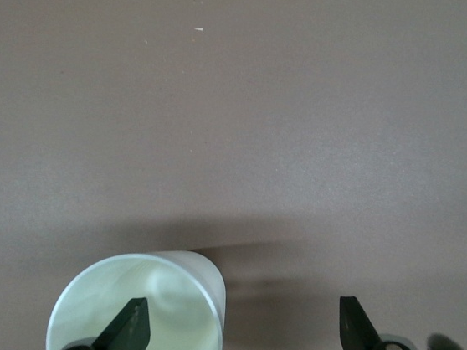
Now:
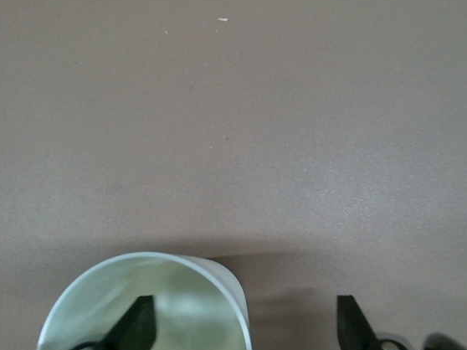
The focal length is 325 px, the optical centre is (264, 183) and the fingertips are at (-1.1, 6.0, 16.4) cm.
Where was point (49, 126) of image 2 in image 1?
[41, 132]
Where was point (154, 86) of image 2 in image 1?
[137, 94]
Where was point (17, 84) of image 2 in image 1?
[8, 93]
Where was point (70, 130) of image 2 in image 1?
[61, 136]
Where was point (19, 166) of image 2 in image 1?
[16, 170]
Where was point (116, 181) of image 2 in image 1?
[106, 182]
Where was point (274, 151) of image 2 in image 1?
[248, 152]
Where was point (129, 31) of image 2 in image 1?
[111, 41]
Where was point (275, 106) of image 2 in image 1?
[249, 111]
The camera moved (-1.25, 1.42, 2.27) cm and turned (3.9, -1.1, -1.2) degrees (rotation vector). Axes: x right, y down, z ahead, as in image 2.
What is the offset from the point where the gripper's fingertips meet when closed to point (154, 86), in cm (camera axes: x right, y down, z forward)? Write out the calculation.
Same point in image 1: (137, 94)
Lens distortion: small
Without the rotation = (137, 94) rotated by (-3.9, 1.1, 1.2) degrees = (148, 115)
Disparity in y = 115 - 86 = 29 px
Pixels from centre = 115 - 183 = -68 px
Depth = (focal length × move down - pixels from centre × move ahead) / disparity = (325 × 1.42 - (-68) × 2.27) / 29 = (461.5 - (-154.36)) / 29 = 615.86 / 29 = 21.2 cm
Right of the camera = (x - centre x) × depth / focal length = (154 - 264) × 21.2 / 325 = -7.2 cm
Down from the camera = (y - centre y) × depth / focal length = (86 - 183) × 21.2 / 325 = -6.3 cm
Offset = (right, down, depth) - fingertips = (-7.2, -6.3, 21.2) - (-1.1, 6.0, 16.4) = (-6.1, -12.3, 4.8) cm
Between the fingers? no
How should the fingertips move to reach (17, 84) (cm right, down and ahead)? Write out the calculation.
Same point in image 1: (8, 93)
Lens distortion: small
Without the rotation = (8, 93) rotated by (-3.9, 1.1, 1.2) degrees = (24, 112)
Disparity in y = 112 - 84 = 28 px
Pixels from centre = 112 - 183 = -71 px
Depth = (focal length × move down - pixels from centre × move ahead) / disparity = (325 × 1.42 - (-71) × 2.27) / 28 = (461.5 - (-161.17)) / 28 = 622.67 / 28 = 22.2 cm
Right of the camera ≈ -17.1 cm
Down from the camera ≈ -6.8 cm
Offset = (right, down, depth) - fingertips = (-17.1, -6.8, 22.2) - (-1.1, 6.0, 16.4) = (-16.0, -12.8, 5.8) cm
Between the fingers? no
